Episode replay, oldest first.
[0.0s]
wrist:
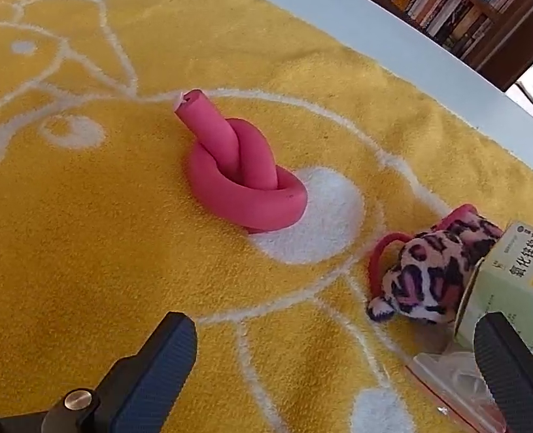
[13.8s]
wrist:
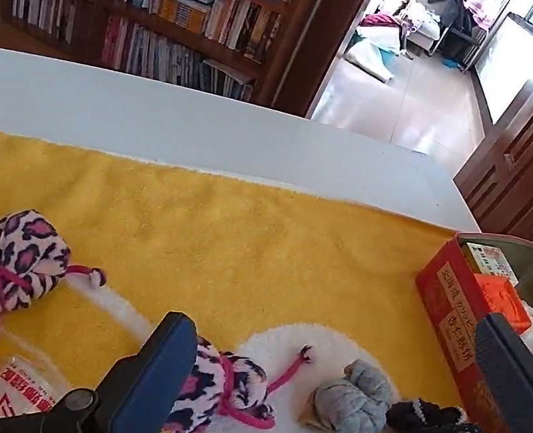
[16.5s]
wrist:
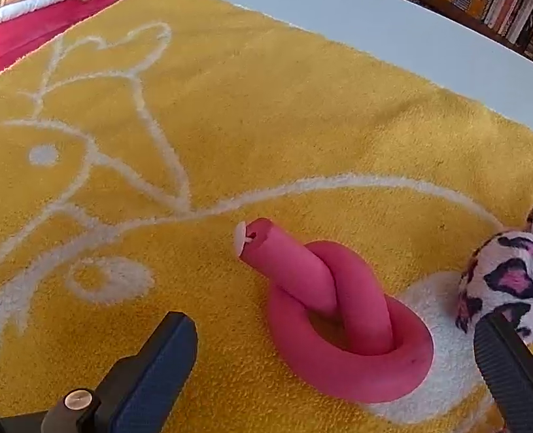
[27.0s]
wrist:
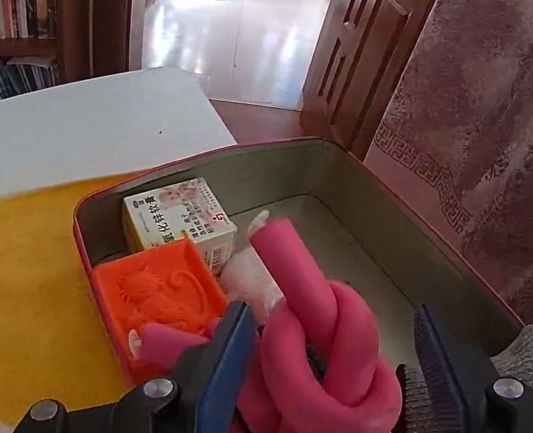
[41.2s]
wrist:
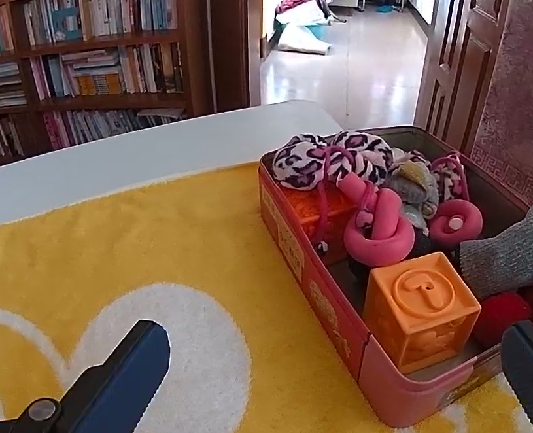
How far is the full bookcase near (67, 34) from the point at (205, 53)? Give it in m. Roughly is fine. Straight line: 0.59 metres.
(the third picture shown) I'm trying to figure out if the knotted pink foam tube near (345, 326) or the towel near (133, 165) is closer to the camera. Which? The closer one is the knotted pink foam tube.
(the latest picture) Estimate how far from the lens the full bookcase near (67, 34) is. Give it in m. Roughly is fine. 1.35 metres, roughly.
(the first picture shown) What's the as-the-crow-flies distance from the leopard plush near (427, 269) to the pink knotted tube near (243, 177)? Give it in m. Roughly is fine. Roughly 0.09 metres.
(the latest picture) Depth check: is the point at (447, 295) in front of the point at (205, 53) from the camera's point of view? Yep.
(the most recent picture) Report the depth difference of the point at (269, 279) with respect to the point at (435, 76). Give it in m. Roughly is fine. Just about -1.00 metres.
